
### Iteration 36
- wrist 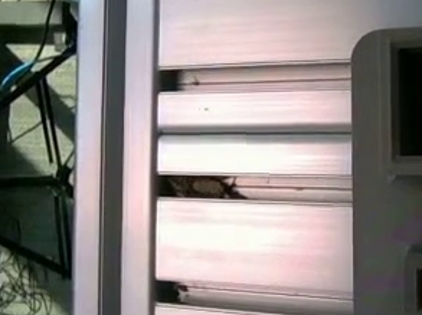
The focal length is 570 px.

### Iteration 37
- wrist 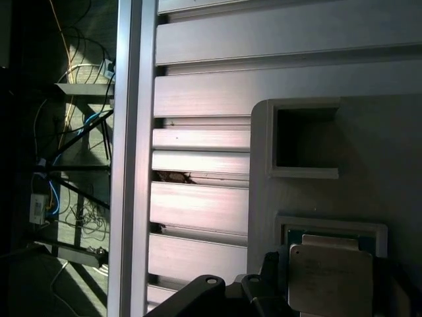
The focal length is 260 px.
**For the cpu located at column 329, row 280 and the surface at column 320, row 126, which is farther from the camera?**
surface at column 320, row 126

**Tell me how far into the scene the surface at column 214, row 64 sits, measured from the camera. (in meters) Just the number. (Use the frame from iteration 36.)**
0.229

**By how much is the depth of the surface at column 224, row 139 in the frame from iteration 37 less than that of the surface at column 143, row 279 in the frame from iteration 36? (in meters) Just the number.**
0.048

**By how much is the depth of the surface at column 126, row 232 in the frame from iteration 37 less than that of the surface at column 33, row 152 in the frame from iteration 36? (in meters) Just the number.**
0.965

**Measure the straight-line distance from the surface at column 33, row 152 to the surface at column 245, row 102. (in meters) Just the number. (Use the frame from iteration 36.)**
1.032

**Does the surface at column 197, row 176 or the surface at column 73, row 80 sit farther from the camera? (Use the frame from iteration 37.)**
surface at column 73, row 80

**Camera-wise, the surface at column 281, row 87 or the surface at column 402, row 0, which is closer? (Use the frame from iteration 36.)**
surface at column 402, row 0

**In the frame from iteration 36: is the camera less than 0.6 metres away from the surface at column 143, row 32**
yep

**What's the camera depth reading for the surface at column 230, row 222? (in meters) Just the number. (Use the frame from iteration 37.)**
0.200

